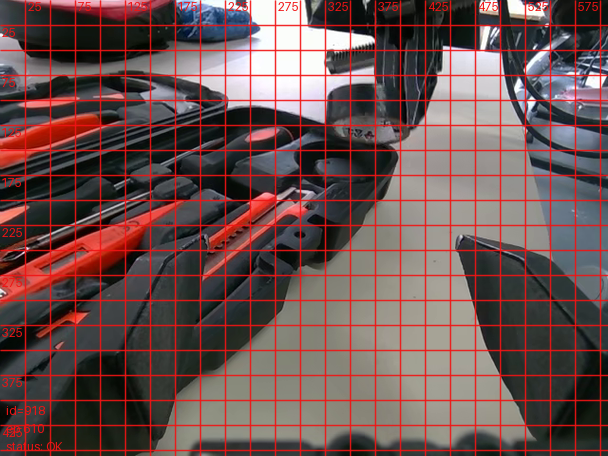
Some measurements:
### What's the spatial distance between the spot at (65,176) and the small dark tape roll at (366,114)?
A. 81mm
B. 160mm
B.

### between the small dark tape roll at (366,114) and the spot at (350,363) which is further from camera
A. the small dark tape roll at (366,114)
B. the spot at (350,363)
A.

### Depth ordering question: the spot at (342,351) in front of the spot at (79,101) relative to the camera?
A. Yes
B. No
A.

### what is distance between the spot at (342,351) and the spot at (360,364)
8mm

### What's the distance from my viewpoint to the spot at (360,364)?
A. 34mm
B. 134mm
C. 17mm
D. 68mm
B.

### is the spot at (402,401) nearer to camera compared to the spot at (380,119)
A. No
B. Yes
B.

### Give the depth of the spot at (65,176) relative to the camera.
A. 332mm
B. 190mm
B.

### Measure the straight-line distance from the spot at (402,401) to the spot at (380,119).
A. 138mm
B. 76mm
A.

